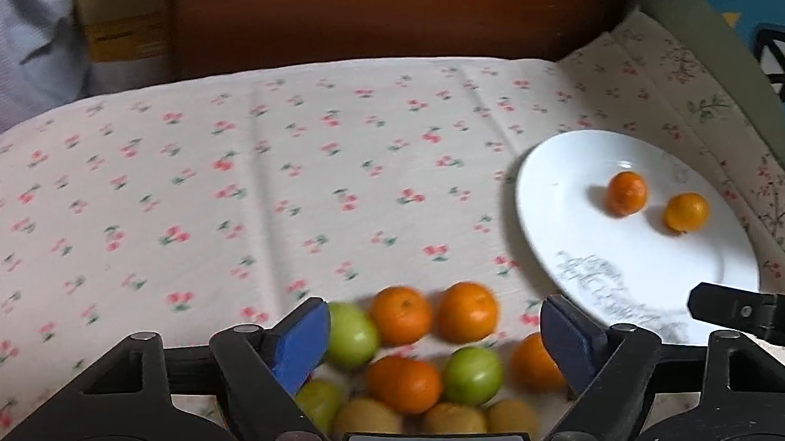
Prompt: A person stands in front of the camera, facing it. Which of their hands, left or right, is farther from the cherry-print cloth @ [191, 210]?
Response: Left

Prompt: Suppose a fan blew on the cherry-print cloth @ [191, 210] from the side that faces the centre of the picture. Which way would it get pushed, left or right?
Response: Left

Prompt: Suppose the image were accidentally flipped left-to-right. On which side of centre would the white plate @ [624, 270] then be, right or left?
Response: Left

Prompt: Bucketing x into two bins where bin 0 is the left half, which does the part of the white plate @ [624, 270] fall in, column 0 or column 1?
Response: Column 1

